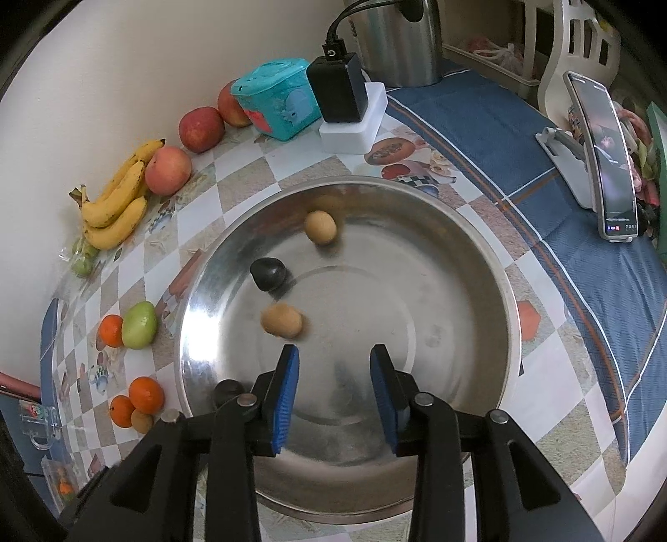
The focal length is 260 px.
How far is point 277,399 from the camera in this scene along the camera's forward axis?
0.081 metres

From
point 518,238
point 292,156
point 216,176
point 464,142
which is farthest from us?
point 216,176

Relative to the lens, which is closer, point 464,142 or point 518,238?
point 518,238

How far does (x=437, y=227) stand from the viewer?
0.159 m

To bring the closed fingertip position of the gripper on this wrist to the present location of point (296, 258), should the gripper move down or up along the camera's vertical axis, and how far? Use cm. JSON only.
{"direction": "up", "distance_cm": 5.9}

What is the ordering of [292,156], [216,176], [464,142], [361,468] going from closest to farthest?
[361,468]
[464,142]
[292,156]
[216,176]

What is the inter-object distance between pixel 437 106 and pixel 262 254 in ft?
0.884

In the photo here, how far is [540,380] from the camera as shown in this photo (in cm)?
12.4

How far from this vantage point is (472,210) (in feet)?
0.590

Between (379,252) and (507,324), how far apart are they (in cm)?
10.4

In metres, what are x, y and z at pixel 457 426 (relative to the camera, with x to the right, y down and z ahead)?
(0.038, 0.043, 0.063)

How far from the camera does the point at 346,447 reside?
14.6 cm

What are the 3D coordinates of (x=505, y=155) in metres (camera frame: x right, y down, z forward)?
(0.174, -0.132, 0.189)

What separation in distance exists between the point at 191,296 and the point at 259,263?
6.3cm

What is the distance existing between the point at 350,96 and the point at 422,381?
23.3 centimetres

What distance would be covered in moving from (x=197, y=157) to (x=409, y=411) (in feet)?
1.380

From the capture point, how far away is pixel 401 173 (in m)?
0.211

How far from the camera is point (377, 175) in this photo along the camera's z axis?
21.6cm

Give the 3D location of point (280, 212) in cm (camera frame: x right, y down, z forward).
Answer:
(-4.1, -6.0, 19.6)

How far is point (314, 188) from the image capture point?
18.6 centimetres

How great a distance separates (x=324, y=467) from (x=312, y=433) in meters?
0.027

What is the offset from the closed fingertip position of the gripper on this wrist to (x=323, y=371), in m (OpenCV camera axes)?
(-0.007, 0.022, 0.040)

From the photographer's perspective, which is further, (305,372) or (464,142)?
(464,142)

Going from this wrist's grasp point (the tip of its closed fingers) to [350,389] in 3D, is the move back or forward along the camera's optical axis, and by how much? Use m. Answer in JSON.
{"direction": "forward", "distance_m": 0.032}

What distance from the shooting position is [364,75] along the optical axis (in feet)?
0.878

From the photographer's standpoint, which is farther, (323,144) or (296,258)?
(323,144)

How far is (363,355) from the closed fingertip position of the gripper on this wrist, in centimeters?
4.3
